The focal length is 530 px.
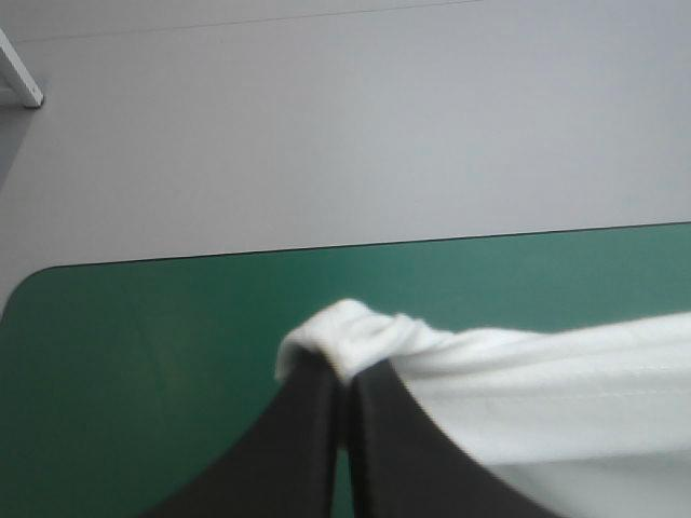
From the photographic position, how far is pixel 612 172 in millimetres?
496

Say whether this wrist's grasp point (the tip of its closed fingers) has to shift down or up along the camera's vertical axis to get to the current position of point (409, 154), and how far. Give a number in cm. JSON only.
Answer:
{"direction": "up", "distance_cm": 10.8}

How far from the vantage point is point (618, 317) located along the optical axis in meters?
0.414

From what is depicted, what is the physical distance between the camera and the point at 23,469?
0.371 m

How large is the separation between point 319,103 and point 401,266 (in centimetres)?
22.2

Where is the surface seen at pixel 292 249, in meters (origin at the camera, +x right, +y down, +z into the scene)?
(-0.044, 0.015, 0.473)

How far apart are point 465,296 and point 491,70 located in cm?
28.5

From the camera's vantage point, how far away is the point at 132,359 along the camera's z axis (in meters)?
0.418

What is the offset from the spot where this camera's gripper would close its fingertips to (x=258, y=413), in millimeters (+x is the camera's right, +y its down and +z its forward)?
(-61, 99, 266)

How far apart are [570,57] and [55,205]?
556mm

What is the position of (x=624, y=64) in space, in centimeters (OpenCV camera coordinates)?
(30.5, -18.2, 58.2)

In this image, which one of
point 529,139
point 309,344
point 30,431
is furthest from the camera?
point 529,139

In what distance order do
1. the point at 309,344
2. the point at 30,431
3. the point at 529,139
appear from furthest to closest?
the point at 529,139 → the point at 30,431 → the point at 309,344

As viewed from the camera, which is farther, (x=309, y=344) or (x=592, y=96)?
(x=592, y=96)

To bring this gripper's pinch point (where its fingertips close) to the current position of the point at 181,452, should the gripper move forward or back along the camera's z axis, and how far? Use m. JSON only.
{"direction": "forward", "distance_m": 0.252}

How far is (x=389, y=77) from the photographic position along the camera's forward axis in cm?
59.4

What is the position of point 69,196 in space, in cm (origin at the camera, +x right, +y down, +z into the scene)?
(-26.0, -3.4, 51.7)

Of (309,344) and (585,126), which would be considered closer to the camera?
(309,344)

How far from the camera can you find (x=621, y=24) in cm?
62.2

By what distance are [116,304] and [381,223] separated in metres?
0.236

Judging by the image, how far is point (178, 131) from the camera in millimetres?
565

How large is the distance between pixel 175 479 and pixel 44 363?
0.485 feet

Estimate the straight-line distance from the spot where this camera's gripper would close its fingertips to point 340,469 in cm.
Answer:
27.1

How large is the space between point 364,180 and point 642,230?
0.245 meters

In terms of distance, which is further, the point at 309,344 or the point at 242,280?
the point at 242,280

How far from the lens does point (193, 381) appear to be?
1.325ft

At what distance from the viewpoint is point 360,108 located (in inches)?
22.36
